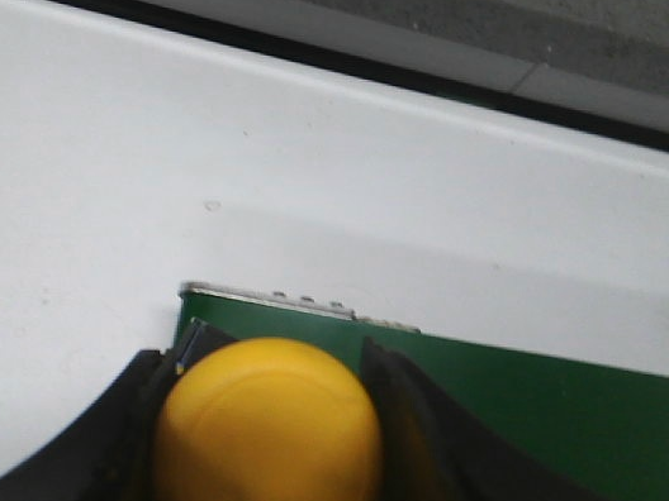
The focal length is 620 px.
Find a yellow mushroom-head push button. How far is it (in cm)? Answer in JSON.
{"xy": [267, 444], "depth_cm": 9.9}
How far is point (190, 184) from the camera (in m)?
0.371
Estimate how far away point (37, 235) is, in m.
0.342
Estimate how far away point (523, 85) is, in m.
0.413
